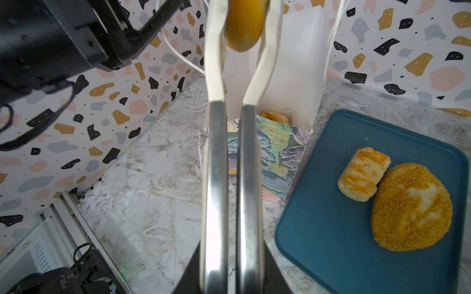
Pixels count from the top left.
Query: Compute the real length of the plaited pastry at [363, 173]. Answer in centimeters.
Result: 11.0 cm.
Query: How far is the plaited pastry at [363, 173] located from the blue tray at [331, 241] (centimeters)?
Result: 14.1 cm.
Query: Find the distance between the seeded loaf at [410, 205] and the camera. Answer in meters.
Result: 0.280 m.
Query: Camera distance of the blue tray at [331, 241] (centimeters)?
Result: 32.2 cm.
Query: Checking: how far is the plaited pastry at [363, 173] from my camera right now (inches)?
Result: 12.8 in.
